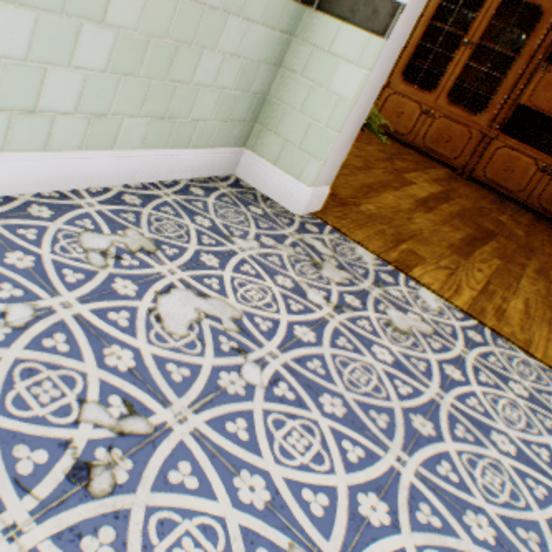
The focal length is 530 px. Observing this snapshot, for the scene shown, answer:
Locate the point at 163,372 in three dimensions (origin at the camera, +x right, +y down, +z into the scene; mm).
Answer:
(-294, 237, 1381)

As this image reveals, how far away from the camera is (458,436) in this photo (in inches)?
69.1

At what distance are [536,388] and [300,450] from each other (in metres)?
1.32

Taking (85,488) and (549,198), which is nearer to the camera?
(85,488)

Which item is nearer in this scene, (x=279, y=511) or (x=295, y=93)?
(x=279, y=511)

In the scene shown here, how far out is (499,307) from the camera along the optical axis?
2.94 metres

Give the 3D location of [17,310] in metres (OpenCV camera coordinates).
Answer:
(-0.66, 0.08, 1.31)

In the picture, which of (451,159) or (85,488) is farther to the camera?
(451,159)

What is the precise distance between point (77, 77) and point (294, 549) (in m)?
1.48

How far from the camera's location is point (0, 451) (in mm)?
1006

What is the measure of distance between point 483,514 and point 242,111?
76.5 inches

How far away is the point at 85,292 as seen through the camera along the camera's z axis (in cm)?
149

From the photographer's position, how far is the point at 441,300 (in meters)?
2.66

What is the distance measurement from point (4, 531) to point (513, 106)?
618 centimetres

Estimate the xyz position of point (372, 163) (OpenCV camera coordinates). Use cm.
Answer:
(85, -104, 479)

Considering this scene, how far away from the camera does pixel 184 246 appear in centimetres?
198

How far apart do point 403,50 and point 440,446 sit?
221 inches

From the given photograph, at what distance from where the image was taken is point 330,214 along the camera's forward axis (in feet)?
9.98

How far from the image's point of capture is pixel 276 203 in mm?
2813

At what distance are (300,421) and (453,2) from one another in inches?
245

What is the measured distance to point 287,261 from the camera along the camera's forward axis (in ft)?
7.44

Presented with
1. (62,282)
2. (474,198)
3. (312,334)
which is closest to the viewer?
(62,282)

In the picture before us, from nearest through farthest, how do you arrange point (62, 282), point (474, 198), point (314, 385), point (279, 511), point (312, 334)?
point (279, 511)
point (62, 282)
point (314, 385)
point (312, 334)
point (474, 198)
